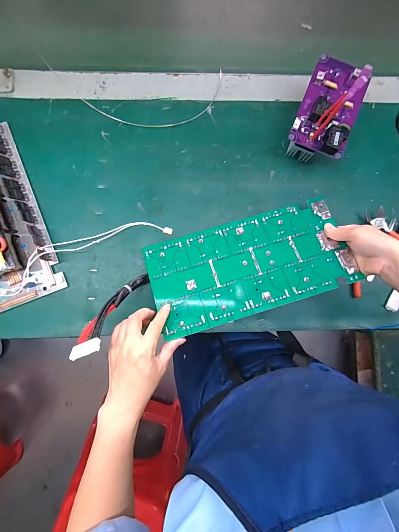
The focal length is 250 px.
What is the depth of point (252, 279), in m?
0.363
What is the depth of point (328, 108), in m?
0.359
